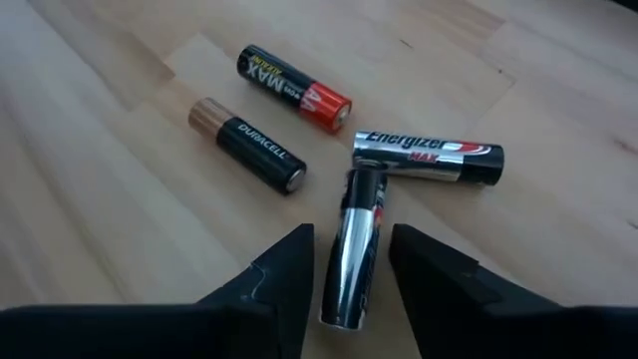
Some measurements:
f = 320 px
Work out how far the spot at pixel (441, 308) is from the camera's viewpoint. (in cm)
In this image, the depth of the spot at pixel (441, 308) is roughly 7.1 cm.

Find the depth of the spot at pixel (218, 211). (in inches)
Looking through the camera, the spot at pixel (218, 211) is about 4.3 in away.

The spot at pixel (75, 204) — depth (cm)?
Seen from the camera, the spot at pixel (75, 204) lies at a depth of 11.5 cm.

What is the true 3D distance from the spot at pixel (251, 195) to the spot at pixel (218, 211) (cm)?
The distance from the spot at pixel (251, 195) to the spot at pixel (218, 211) is 1.2 cm.

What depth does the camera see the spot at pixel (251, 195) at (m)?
Looking through the camera, the spot at pixel (251, 195) is about 0.111 m away.

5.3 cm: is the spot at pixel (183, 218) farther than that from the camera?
Yep

